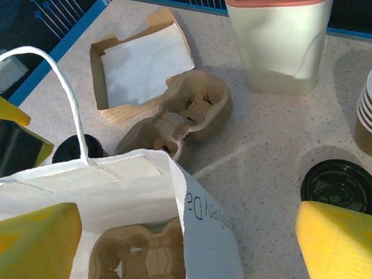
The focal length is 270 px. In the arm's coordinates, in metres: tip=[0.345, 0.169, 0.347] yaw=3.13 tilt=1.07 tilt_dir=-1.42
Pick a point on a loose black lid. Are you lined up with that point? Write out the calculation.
Loose black lid: pixel (341, 185)
Where the gripper would land, going straight down: (258, 273)
Error right in the image ~ 0.124 m
Error up in the image ~ 0.096 m
Image right, in the arm's axes = (cos(yaw), sin(yaw)) = (cos(3.13), sin(3.13)) = (-1.000, 0.012)
Image up, in the arm's axes = (-sin(yaw), cos(yaw)) = (-0.012, -1.000)
Move = error right * image right + error up * image up = 0.124 * (-1.000, 0.012) + 0.096 * (-0.012, -1.000) = (-0.125, -0.095) m
Goal = tip + move = (0.345, 0.169) + (-0.125, -0.095) = (0.220, 0.074) m
Distance to move = sqrt((-0.125)**2 + (-0.095)**2) = 0.157 m
Lined up (within 0.02 m)? 0.157 >= 0.02, so no
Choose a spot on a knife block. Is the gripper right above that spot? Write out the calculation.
Knife block: pixel (279, 22)
Where the gripper would land, going straight down: (258, 273)
Error right in the image ~ 0.078 m
Error up in the image ~ 0.259 m
Image right, in the arm's axes = (cos(yaw), sin(yaw)) = (cos(3.13), sin(3.13)) = (-1.000, 0.012)
Image up, in the arm's axes = (-sin(yaw), cos(yaw)) = (-0.012, -1.000)
Move = error right * image right + error up * image up = 0.078 * (-1.000, 0.012) + 0.259 * (-0.012, -1.000) = (-0.081, -0.258) m
Goal = tip + move = (0.345, 0.169) + (-0.081, -0.258) = (0.264, -0.089) m
Distance to move = sqrt((-0.081)**2 + (-0.258)**2) = 0.270 m
Lined up (within 0.02 m)? 0.270 >= 0.02, so no
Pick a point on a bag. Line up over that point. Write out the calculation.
Bag: pixel (99, 189)
Where the gripper would land, going straight down: (258, 273)
Error right in the image ~ -0.126 m
Error up in the image ~ 0.062 m
Image right, in the arm's axes = (cos(yaw), sin(yaw)) = (cos(3.13), sin(3.13)) = (-1.000, 0.012)
Image up, in the arm's axes = (-sin(yaw), cos(yaw)) = (-0.012, -1.000)
Move = error right * image right + error up * image up = -0.126 * (-1.000, 0.012) + 0.062 * (-0.012, -1.000) = (0.125, -0.064) m
Goal = tip + move = (0.345, 0.169) + (0.125, -0.064) = (0.470, 0.105) m
Distance to move = sqrt(0.125**2 + (-0.064)**2) = 0.140 m
Lined up before the move (within 0.02 m)? 0.140 >= 0.02, so no
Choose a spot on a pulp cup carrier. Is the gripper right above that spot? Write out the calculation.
Pulp cup carrier: pixel (141, 255)
Where the gripper would land, going straight down: (258, 273)
Error right in the image ~ -0.168 m
Error up in the image ~ 0.026 m
Image right, in the arm's axes = (cos(yaw), sin(yaw)) = (cos(3.13), sin(3.13)) = (-1.000, 0.012)
Image up, in the arm's axes = (-sin(yaw), cos(yaw)) = (-0.012, -1.000)
Move = error right * image right + error up * image up = -0.168 * (-1.000, 0.012) + 0.026 * (-0.012, -1.000) = (0.168, -0.028) m
Goal = tip + move = (0.345, 0.169) + (0.168, -0.028) = (0.513, 0.141) m
Distance to move = sqrt(0.168**2 + (-0.028)**2) = 0.170 m
Lined up (within 0.02 m)? 0.170 >= 0.02, so no
